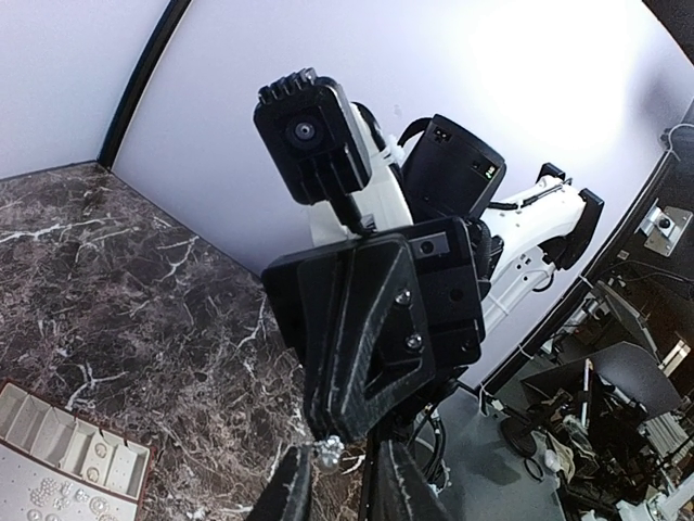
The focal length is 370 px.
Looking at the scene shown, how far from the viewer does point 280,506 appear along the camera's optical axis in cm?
6.2

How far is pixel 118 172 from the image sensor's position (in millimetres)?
747

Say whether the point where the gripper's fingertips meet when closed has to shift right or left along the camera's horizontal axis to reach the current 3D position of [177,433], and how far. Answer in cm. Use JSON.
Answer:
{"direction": "left", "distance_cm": 16.9}

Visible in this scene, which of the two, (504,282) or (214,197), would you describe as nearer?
(504,282)

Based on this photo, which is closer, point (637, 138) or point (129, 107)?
point (637, 138)

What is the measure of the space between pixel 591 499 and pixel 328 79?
3.188 feet

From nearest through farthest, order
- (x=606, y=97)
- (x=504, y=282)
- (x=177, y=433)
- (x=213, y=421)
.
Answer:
(x=177, y=433), (x=213, y=421), (x=504, y=282), (x=606, y=97)

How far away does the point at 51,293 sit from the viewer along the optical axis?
1.178ft

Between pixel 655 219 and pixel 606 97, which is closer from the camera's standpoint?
pixel 606 97

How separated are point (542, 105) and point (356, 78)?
1.149ft

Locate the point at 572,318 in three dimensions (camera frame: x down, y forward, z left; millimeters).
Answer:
(120, 682, -500)

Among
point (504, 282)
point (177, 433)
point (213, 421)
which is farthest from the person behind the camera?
point (504, 282)

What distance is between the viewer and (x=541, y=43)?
0.535 m

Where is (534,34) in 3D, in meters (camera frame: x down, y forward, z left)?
(-0.420, 0.532, -0.362)

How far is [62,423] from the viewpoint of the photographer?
245 millimetres

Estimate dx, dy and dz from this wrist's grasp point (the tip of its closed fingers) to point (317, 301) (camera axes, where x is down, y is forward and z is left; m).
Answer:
(-0.039, 0.049, 0.010)

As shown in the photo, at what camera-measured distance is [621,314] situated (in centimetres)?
67.3

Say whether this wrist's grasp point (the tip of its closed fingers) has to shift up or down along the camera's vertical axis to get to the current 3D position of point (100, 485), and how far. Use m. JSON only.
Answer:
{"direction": "down", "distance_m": 0.128}

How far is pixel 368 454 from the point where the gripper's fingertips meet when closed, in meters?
0.425

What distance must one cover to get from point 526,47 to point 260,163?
556mm

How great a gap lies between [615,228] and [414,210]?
2.146 feet

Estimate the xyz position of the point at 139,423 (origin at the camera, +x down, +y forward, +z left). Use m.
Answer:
(0.162, 0.314, 0.200)

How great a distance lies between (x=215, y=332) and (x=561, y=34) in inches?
31.13

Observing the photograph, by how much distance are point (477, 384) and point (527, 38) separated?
736mm

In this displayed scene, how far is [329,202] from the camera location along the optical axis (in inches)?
7.02

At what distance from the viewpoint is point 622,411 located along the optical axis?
261.4 centimetres

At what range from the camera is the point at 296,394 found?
0.489 m
